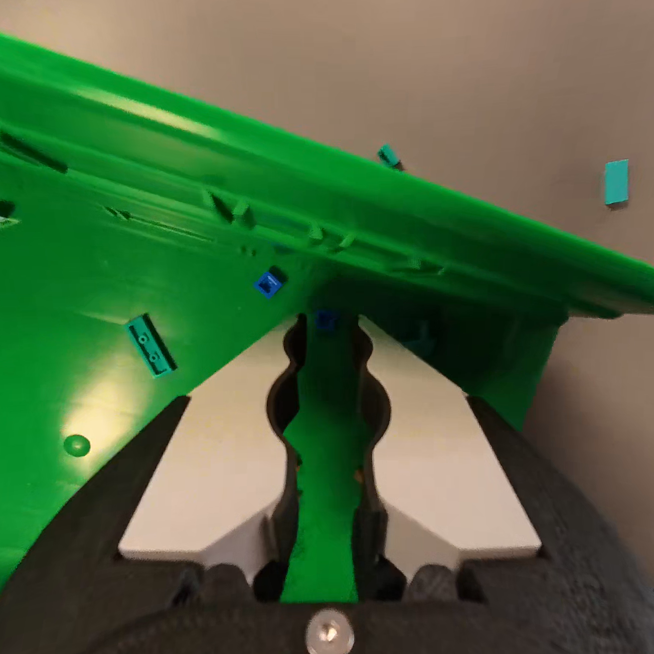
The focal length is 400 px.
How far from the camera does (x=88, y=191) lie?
133mm

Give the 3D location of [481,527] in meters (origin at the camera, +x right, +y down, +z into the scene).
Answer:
(0.026, 0.034, 0.064)

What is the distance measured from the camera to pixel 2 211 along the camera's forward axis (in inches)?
5.76

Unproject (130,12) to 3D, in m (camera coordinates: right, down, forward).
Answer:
(-0.066, -0.105, 0.148)

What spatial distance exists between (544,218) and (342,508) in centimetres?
15.4

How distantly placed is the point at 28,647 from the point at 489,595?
6.2 centimetres

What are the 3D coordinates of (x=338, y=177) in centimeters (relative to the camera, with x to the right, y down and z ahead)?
(0.2, -2.2, 6.4)

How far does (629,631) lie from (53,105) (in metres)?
0.110

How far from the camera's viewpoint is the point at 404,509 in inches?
2.62

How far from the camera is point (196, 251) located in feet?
0.512

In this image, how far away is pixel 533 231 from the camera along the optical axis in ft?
0.222

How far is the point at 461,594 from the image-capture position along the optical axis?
0.058 m

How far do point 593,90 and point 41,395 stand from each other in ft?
0.814

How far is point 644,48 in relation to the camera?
16.8 cm

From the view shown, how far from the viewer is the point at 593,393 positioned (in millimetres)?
187

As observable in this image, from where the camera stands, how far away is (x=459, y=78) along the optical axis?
0.162m
